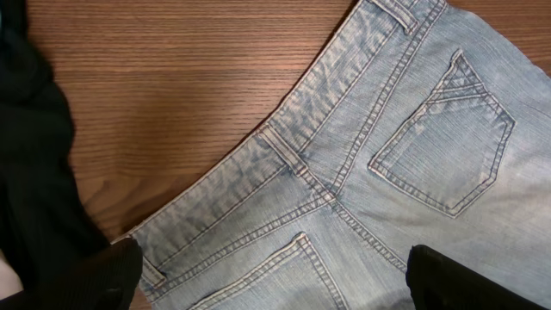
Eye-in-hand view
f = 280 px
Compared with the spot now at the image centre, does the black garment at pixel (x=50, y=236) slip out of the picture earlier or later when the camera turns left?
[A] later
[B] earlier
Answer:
[A]
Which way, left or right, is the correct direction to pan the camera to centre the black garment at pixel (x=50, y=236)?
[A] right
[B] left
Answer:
[B]
